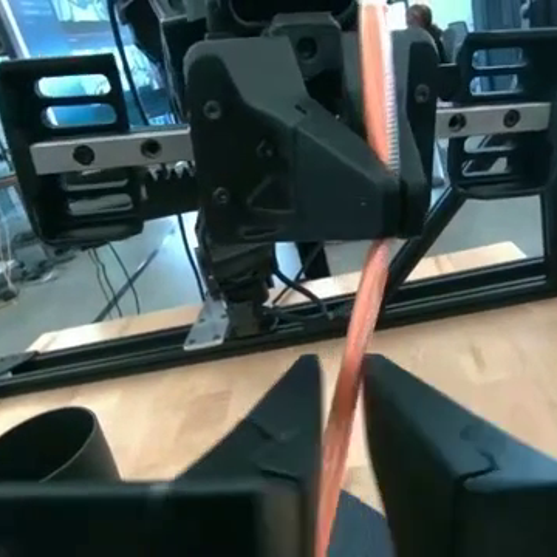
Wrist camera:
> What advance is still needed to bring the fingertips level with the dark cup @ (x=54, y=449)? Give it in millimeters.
Around 187 millimeters.
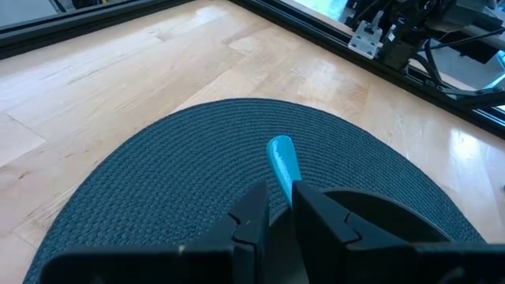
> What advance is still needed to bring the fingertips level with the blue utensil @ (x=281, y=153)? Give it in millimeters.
Around 24 millimeters.
